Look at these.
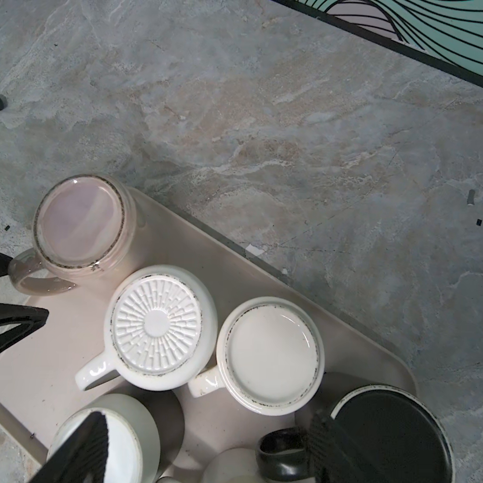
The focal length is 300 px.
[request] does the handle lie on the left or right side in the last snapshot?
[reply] Left
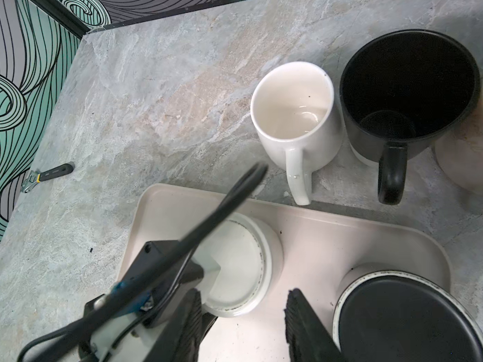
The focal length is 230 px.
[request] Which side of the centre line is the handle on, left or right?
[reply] Right
